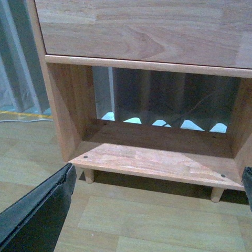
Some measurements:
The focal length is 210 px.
I'd like to know how much farther the short peg leg near 89,176 is than the wood floor near 156,226 from where the camera is.
a. 7 cm
b. 27 cm
c. 13 cm
d. 55 cm
-> c. 13 cm
From the viewpoint of this shot, is the spot at 92,42 under 20 cm away?
a. Yes
b. No
-> b. No
Which is at less depth: the spot at 195,165 or the spot at 31,155?
a. the spot at 195,165
b. the spot at 31,155
-> a. the spot at 195,165
